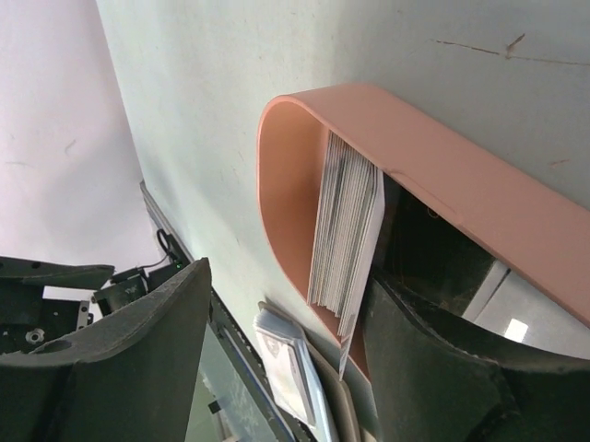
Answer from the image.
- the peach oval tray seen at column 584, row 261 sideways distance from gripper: 2.9 inches right
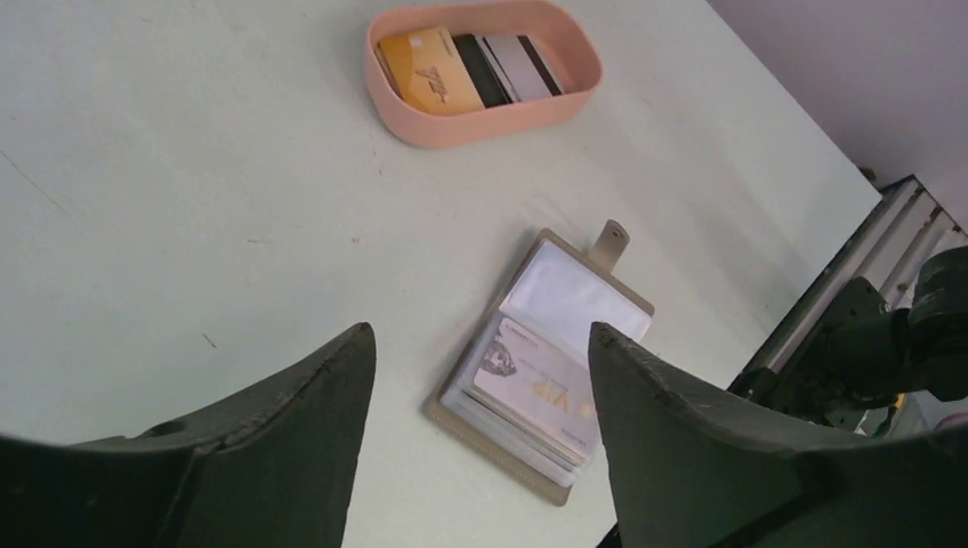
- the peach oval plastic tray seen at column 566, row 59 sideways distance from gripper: 2.9 inches right
